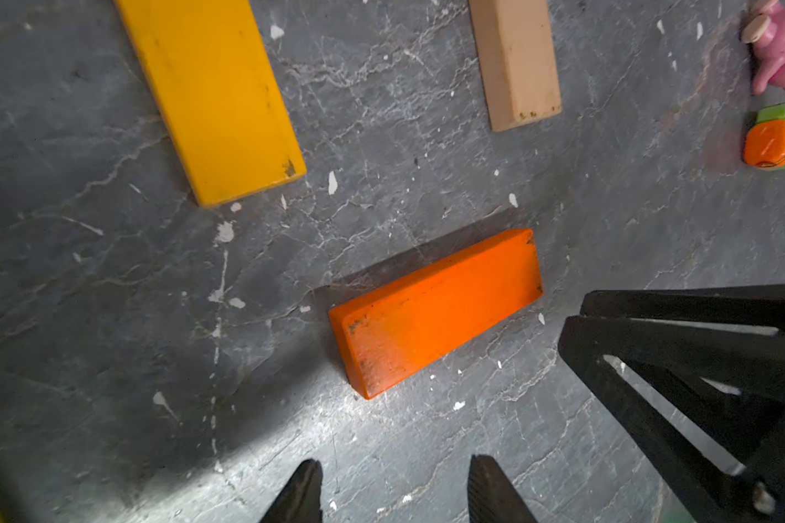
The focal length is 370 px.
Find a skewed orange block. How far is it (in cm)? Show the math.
Location: (399, 327)
Edges: (423, 268), (459, 345)
Size in pixels = sqrt((459 - 423)**2 + (345 - 268)**2) = 85 px
Actual size ~ 3.0 cm
Distance from the camera = focal length * actual size / size in pixels = 370 * 3.0 / 85 = 13.1 cm
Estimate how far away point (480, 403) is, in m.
0.163
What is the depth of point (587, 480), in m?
0.207
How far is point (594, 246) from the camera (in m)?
0.195
